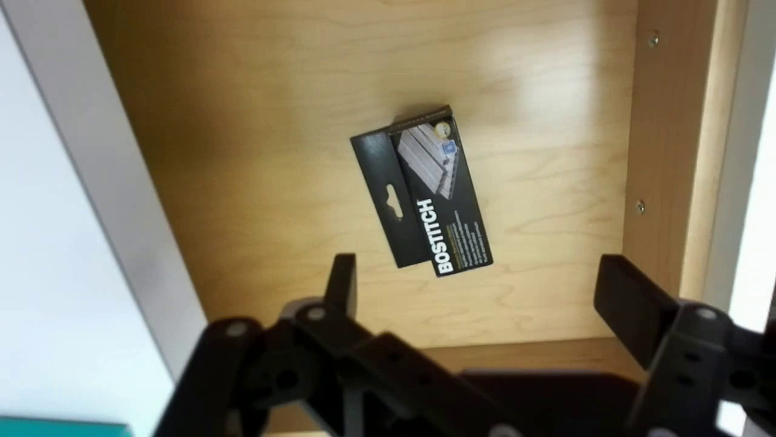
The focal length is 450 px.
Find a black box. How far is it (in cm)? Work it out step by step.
Location: (424, 190)
Edge pixels: (399, 121), (448, 275)
Size in the image = sqrt((448 - 399)**2 + (275 - 121)**2) = 162 px
Real size ~ 11.7 cm
Depth = focal length * real size / size in the image = 450 * 11.7 / 162 = 32.5 cm
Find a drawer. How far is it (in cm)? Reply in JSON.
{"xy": [664, 151], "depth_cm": 25.1}
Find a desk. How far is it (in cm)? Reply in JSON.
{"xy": [54, 243], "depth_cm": 18.4}
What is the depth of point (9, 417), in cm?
22.9
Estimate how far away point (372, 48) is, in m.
0.287
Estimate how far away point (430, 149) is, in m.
0.292
